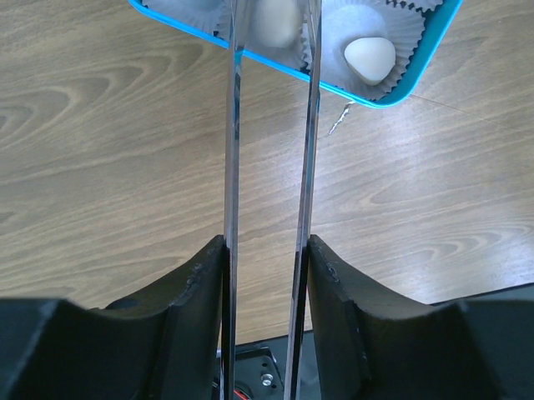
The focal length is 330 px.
- Right or left: which way to slide the gripper toward the thin metal tweezers at (229, 302)?
- Left.
